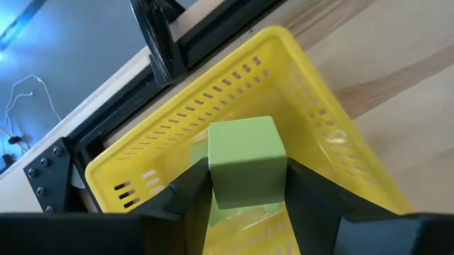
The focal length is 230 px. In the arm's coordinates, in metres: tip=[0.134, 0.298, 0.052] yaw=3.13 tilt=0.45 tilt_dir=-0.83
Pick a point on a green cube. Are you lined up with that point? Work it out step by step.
Green cube: at (246, 149)
Spot straight below the gripper: (249, 169)
Error right in the image ≈ 0.003 m
Error up in the image ≈ 0.012 m
Image right, in the arm's axes = (cos(yaw), sin(yaw)) = (cos(3.13), sin(3.13)) = (-1.000, 0.012)
Image up, in the arm's axes = (-sin(yaw), cos(yaw)) = (-0.012, -1.000)
Move = error right * image right + error up * image up = 0.003 * (-1.000, 0.012) + 0.012 * (-0.012, -1.000) = (-0.003, -0.012) m
Target = tip + move = (0.134, 0.298) + (-0.003, -0.012) = (0.131, 0.286) m
Distance to move = sqrt((-0.003)^2 + (-0.012)^2) = 0.012 m
Lined up (within 0.02 m)? 0.012 < 0.02, so yes
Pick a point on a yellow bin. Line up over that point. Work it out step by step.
Yellow bin: at (264, 81)
Spot straight below the gripper: (249, 169)
Error right in the image ≈ -0.003 m
Error up in the image ≈ 0.052 m
Image right, in the arm's axes = (cos(yaw), sin(yaw)) = (cos(3.13), sin(3.13)) = (-1.000, 0.012)
Image up, in the arm's axes = (-sin(yaw), cos(yaw)) = (-0.012, -1.000)
Move = error right * image right + error up * image up = -0.003 * (-1.000, 0.012) + 0.052 * (-0.012, -1.000) = (0.002, -0.052) m
Target = tip + move = (0.134, 0.298) + (0.002, -0.052) = (0.136, 0.246) m
Distance to move = sqrt(0.002^2 + (-0.052)^2) = 0.052 m
Lined up before moving (within 0.02 m)? 0.052 >= 0.02, so no
